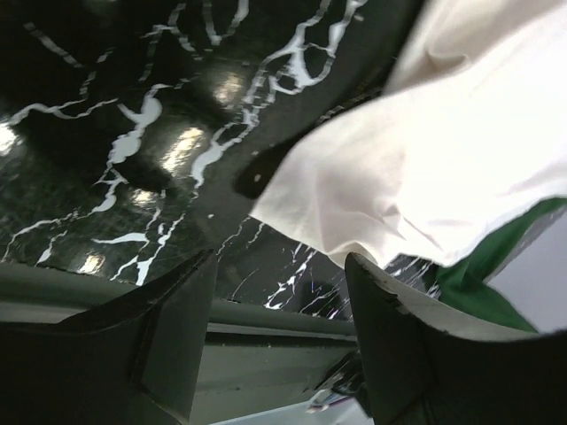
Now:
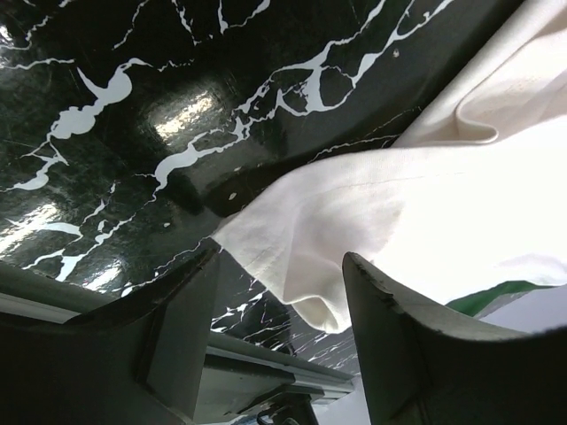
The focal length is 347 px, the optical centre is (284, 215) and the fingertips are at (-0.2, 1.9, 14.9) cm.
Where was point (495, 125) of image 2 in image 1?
[468, 51]
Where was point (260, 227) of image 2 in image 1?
[286, 194]
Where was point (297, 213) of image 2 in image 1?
[314, 177]
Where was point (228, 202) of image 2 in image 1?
[255, 184]
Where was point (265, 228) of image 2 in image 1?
[291, 194]
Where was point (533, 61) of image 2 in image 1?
out of view
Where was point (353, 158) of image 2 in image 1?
[349, 117]
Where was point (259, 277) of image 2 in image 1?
[299, 237]
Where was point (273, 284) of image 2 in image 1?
[312, 239]
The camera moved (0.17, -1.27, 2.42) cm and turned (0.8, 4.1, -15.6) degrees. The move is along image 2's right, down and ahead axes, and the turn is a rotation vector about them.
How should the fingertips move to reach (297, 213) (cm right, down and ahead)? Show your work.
Same point in image 1: (314, 177)
Lens distortion: small
With the camera's turn undone = (314, 177) rotated by (-0.8, -4.1, 15.6) degrees = (298, 188)
Parallax in y = 188 − 213 = -25 px
Pixels from centre = 188 − 215 = -27 px
Depth = (focal length × move down − pixels from centre × move ahead) / parallax = (347 × (-1.27) − (-27) × 2.42) / (-25) = (-440.69 − (-65.34)) / (-25) = -375.35 / (-25) = 15.0 cm
Right of the camera = (x − centre x) × depth / focal length = (297 − 284) × 15.0 / 347 = 0.6 cm
Down from the camera = (y − centre y) × depth / focal length = (213 − 215) × 15.0 / 347 = -0.1 cm
From the fingertips = (right, down, depth) − fingertips = (0.6, -0.1, 15.0) − (-0.2, 1.9, 14.9) = (0.8, -2.0, 0.1) cm
If I closed now, would that point be between the fingertips? no
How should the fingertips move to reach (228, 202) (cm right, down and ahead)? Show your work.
Same point in image 1: (255, 184)
Lens distortion: small
With the camera's turn undone = (255, 184) rotated by (-0.8, -4.1, 15.6) degrees = (239, 179)
Parallax in y = 179 − 202 = -23 px
Pixels from centre = 179 − 215 = -36 px
Depth = (focal length × move down − pixels from centre × move ahead) / parallax = (347 × (-1.27) − (-36) × 2.42) / (-23) = (-440.69 − (-87.12)) / (-23) = -353.57 / (-23) = 15.4 cm
Right of the camera = (x − centre x) × depth / focal length = (228 − 284) × 15.4 / 347 = -2.5 cm
Down from the camera = (y − centre y) × depth / focal length = (202 − 215) × 15.4 / 347 = -0.6 cm
From the fingertips = (right, down, depth) − fingertips = (-2.5, -0.6, 15.4) − (-0.2, 1.9, 14.9) = (-2.3, -2.5, 0.5) cm
If I closed now, would that point be between the fingertips? no
